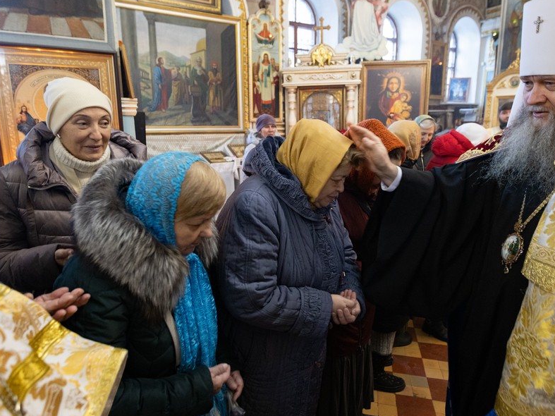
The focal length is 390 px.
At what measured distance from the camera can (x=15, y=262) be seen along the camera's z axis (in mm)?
1707

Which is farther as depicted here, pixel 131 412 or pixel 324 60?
pixel 324 60

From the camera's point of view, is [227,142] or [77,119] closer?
[77,119]

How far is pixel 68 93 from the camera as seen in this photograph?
6.76ft

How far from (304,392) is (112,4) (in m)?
6.36

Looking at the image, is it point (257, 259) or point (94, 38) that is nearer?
point (257, 259)

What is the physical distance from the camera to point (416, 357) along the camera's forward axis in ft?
11.8

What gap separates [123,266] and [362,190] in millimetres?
1709

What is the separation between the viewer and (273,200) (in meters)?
1.70

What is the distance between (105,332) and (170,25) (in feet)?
34.0

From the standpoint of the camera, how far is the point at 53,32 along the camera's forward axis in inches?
231

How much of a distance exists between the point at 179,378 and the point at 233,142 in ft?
33.4

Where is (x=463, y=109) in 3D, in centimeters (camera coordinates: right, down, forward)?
(783, -414, 1662)

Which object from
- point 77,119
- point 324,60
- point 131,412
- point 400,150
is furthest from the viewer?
point 324,60

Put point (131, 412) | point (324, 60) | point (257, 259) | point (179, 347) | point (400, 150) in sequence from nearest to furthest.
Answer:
point (131, 412) < point (179, 347) < point (257, 259) < point (400, 150) < point (324, 60)

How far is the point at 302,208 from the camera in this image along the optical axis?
68.9 inches

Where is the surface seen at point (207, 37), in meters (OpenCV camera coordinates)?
(-1.85, -4.50, 10.44)

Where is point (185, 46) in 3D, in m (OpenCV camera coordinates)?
(-2.40, -4.18, 10.26)

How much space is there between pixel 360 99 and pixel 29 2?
789 cm

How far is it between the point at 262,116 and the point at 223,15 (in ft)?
16.7

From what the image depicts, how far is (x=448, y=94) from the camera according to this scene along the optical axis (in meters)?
17.7

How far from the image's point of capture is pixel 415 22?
1625 cm

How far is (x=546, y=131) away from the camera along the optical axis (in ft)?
5.41
